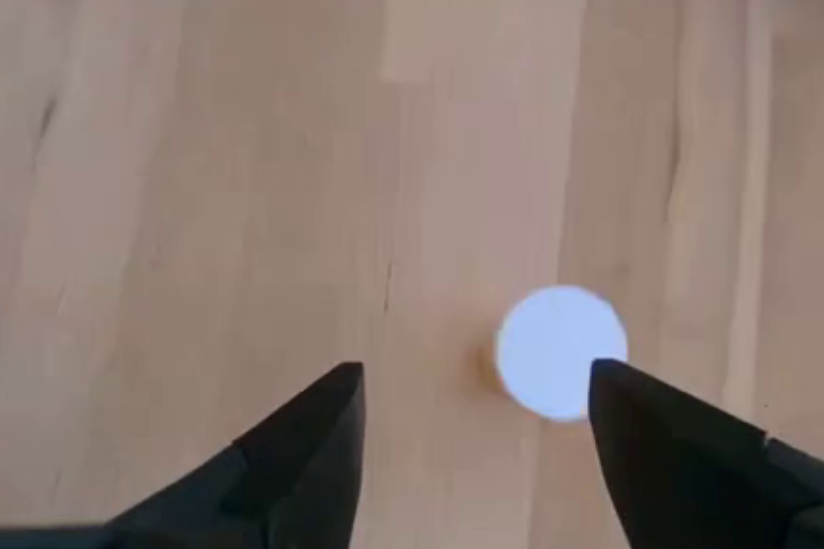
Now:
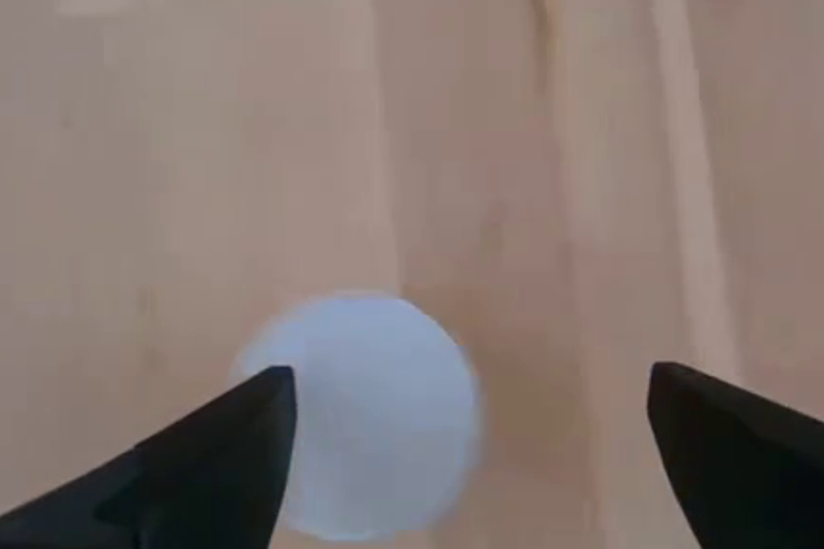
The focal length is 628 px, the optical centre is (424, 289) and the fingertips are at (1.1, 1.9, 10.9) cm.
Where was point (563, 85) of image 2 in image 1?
[679, 204]
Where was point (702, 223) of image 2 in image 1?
[747, 315]
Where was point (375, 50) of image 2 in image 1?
[563, 150]
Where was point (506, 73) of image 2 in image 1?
[644, 187]
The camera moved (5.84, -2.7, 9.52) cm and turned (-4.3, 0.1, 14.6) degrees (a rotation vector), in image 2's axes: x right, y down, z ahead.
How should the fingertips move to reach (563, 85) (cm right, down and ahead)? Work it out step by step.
Match in image 1: (679, 204)
Lens distortion: small
With the camera's turn undone = (679, 204) rotated by (4.3, -0.1, -14.6) degrees = (646, 93)
Shift in x = 646 - 563 = 83 px
Pixels from centre = 646 - 424 = 222 px
Depth = (focal length * move right - pixels from centre * move ahead) / shift = (628 * 5.84 - 222 * 9.52) / 83 = (3667.52 - 2113.44) / 83 = 1554.08 / 83 = 18.7 cm
Right of the camera = (x - centre x) * depth / focal length = (563 - 424) * 18.7 / 628 = 4.1 cm
Down from the camera = (y - centre y) * depth / focal length = (85 - 289) * 18.7 / 628 = -6.1 cm
From the fingertips = (right, down, depth) - fingertips = (4.1, -6.1, 18.7) - (1.1, 1.9, 10.9) = (3.0, -8.0, 7.8) cm
If I closed now, would that point be between the fingertips? no
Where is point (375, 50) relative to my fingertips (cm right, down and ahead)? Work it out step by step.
Match in image 1: (563, 150)
Lens distortion: small
With the camera's turn undone = (563, 150) rotated by (4.3, -0.1, -14.6) degrees = (518, 69)
Shift in x = 518 - 375 = 143 px
Pixels from centre = 518 - 424 = 94 px
Depth = (focal length * move right - pixels from centre * move ahead) / shift = (628 * 5.84 - 94 * 9.52) / 143 = (3667.52 - 894.88) / 143 = 2772.64 / 143 = 19.4 cm
Right of the camera = (x - centre x) * depth / focal length = (375 - 424) * 19.4 / 628 = -1.5 cm
Down from the camera = (y - centre y) * depth / focal length = (50 - 289) * 19.4 / 628 = -7.4 cm
From the fingertips = (right, down, depth) - fingertips = (-1.5, -7.4, 19.4) - (1.1, 1.9, 10.9) = (-2.6, -9.3, 8.5) cm
If I closed now, would that point be between the fingertips? no
